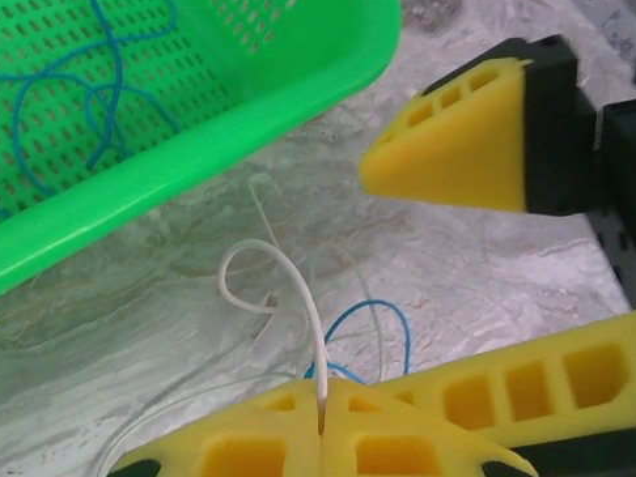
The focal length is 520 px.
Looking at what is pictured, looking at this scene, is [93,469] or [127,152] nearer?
[93,469]

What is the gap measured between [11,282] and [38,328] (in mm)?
94

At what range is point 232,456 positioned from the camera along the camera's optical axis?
0.073m

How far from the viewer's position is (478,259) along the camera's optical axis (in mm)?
313

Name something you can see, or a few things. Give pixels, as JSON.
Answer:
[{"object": "pale cable", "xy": [305, 293]}]

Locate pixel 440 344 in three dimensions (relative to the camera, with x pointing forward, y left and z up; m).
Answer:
(0.278, -0.065, -0.057)

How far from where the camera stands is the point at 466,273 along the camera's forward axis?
1.001ft

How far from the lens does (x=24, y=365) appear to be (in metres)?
0.195

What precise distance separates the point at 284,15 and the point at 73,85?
108 millimetres

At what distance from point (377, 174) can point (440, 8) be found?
0.282 m

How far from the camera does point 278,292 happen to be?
251 millimetres

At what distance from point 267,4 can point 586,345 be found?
231 millimetres

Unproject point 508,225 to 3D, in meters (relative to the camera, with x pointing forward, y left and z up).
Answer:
(0.336, -0.124, 0.009)

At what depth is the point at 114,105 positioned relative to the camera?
0.243 meters

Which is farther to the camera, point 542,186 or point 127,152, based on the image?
point 127,152

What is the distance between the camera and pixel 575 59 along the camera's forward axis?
0.493ft

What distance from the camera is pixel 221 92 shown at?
0.905 feet

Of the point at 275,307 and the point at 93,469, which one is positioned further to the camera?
the point at 275,307
